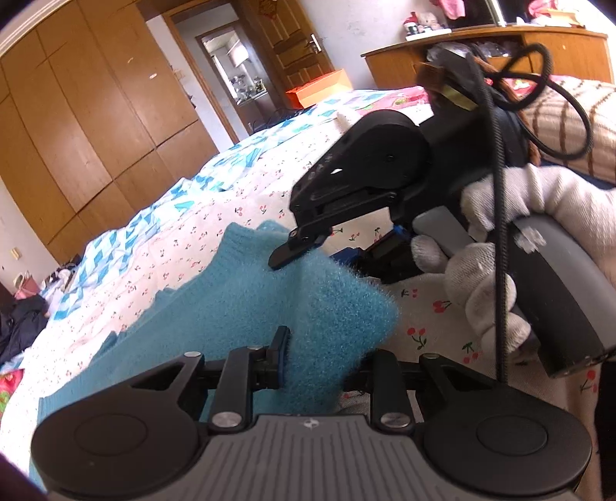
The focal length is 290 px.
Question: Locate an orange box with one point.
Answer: (320, 88)

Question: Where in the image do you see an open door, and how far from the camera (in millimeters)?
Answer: (293, 42), 2086mm

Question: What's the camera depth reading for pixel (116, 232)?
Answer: 896mm.

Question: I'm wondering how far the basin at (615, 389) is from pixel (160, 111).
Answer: Not in view.

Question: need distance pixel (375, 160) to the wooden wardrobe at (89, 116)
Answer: 2391mm.

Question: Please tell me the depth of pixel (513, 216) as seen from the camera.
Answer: 101mm.

